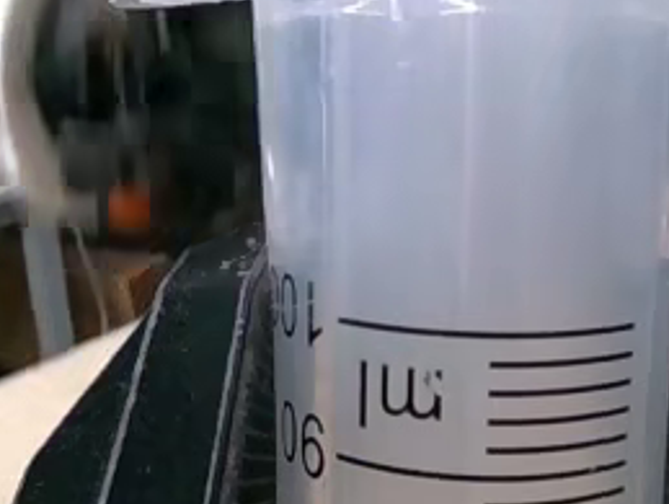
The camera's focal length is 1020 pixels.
Question: The point at [47, 14] vs the point at [520, 151], which is nearer the lens? Tell me briefly.
Answer: Going with the point at [520, 151].

Question: Depth reading at the point at [290, 122]? Tell me briefly.
Answer: Close to 7.6 centimeters.

Question: Compute the depth of the point at [479, 9] in camera coordinates. Tell me briefly.
Answer: Depth: 6.9 centimeters.

Question: Distance between the point at [290, 122] and the point at [523, 151] please
Tell me briefly.
Answer: Estimated: 1.8 centimeters.

